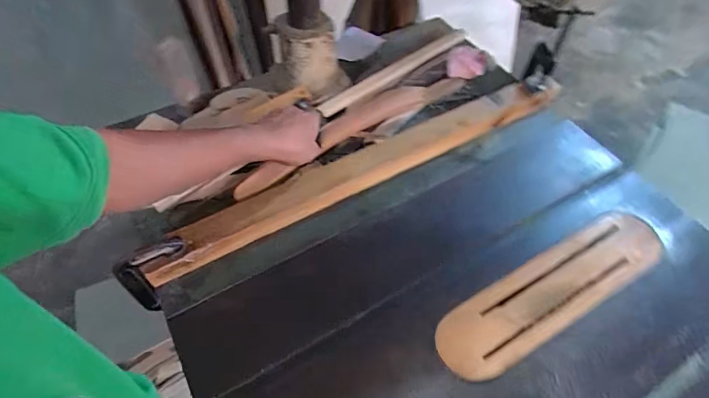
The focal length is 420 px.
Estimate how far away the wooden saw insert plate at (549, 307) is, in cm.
57.9
